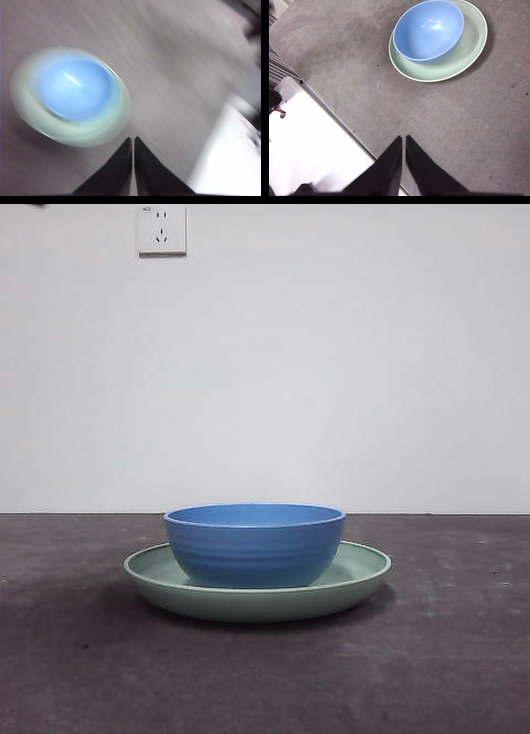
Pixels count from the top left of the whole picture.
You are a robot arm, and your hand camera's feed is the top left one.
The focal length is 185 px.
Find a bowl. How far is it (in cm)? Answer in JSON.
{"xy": [73, 87], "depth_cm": 35.0}
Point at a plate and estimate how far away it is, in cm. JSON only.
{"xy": [104, 130], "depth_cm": 36.1}
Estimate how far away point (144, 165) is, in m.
0.084
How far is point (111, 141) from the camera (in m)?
0.361
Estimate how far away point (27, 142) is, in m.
0.319
